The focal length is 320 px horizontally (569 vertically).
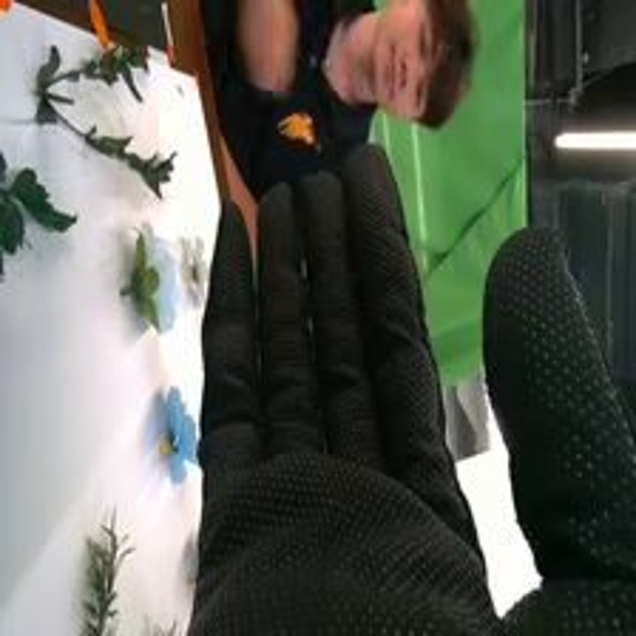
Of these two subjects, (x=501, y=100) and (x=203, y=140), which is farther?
(x=501, y=100)

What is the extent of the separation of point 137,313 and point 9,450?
4.06 inches

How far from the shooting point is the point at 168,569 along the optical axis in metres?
0.248

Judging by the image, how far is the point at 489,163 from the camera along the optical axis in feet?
4.361

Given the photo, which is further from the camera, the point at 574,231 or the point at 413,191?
the point at 574,231

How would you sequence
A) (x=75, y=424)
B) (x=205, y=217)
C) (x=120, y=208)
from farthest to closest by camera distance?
(x=205, y=217), (x=120, y=208), (x=75, y=424)

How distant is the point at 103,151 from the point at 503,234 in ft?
4.812

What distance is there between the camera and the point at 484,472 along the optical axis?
303.2cm

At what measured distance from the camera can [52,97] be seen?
0.637ft

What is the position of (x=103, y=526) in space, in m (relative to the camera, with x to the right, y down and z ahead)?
(-0.135, 0.074, 0.198)

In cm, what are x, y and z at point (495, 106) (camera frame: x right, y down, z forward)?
(71.3, -48.2, 130.3)

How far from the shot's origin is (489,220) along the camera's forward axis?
135.4cm

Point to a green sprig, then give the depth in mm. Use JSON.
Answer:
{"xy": [103, 574], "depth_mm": 192}

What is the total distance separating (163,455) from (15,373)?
0.113 meters

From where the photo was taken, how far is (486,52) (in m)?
1.283

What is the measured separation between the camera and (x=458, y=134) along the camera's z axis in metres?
1.332

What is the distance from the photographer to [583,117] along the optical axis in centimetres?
202.4

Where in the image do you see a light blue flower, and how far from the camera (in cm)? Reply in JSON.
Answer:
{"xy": [160, 276], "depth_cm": 23.9}

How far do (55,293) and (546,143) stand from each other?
2848 mm
